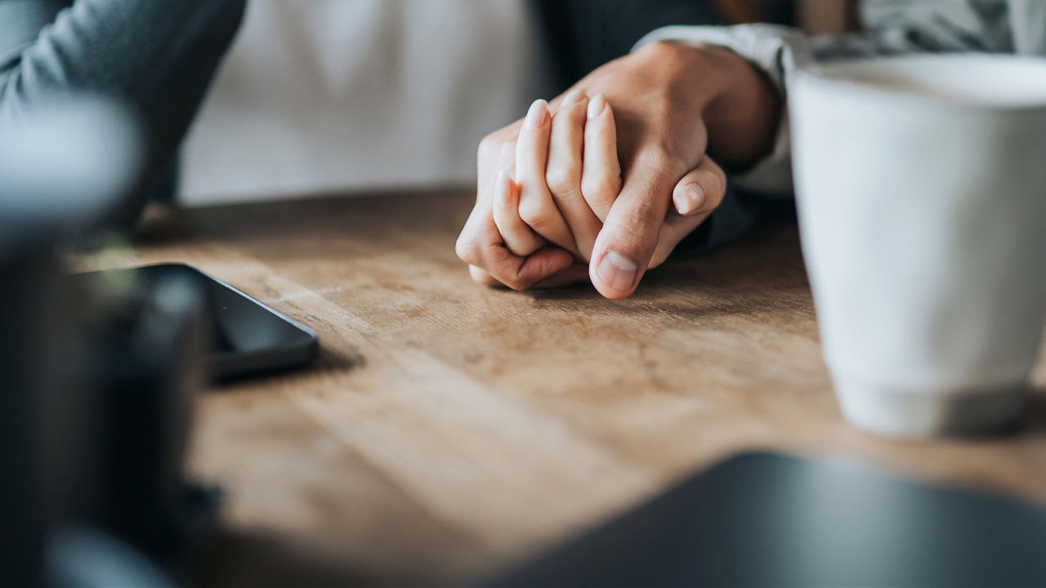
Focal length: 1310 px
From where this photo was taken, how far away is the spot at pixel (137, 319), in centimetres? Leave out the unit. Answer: 40.2
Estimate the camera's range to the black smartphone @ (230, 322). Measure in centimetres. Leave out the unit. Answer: 56.2
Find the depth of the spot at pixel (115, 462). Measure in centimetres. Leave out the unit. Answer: 39.6
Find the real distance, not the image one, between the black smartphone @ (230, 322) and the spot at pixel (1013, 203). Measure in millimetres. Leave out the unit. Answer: 318
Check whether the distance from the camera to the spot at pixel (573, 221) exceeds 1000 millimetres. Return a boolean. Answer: false
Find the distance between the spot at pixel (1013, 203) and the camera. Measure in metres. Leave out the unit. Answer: 0.440
